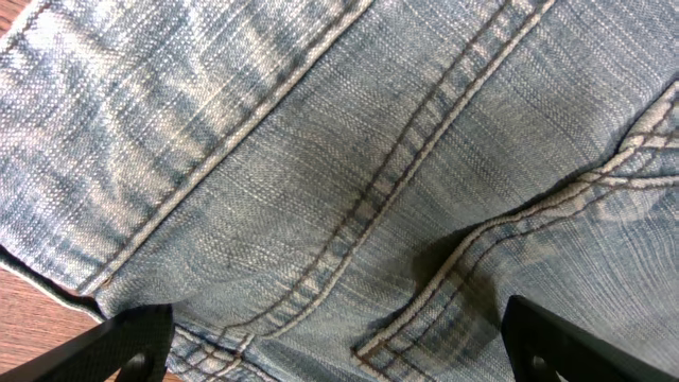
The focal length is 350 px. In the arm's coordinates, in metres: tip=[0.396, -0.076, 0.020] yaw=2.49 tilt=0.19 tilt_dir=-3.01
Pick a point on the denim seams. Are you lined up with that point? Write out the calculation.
Denim seams: pixel (393, 180)
Going straight down, the gripper lands at: (335, 304)
Gap right in the image ≈ 0.015 m
Gap up in the image ≈ 0.037 m
Image right, in the arm's axes = (cos(yaw), sin(yaw)) = (cos(2.49), sin(2.49)) = (-0.795, 0.606)
Image up, in the arm's axes = (-sin(yaw), cos(yaw)) = (-0.606, -0.795)
Move = gap right * image right + gap up * image up = 0.015 * (-0.795, 0.606) + 0.037 * (-0.606, -0.795) = (-0.034, -0.020) m
Goal = tip + move = (0.396, -0.076) + (-0.034, -0.020) = (0.362, -0.096) m
Distance to move = sqrt((-0.034)^2 + (-0.020)^2) = 0.039 m
Lined up (within 0.02 m)? 0.039 >= 0.02, so no
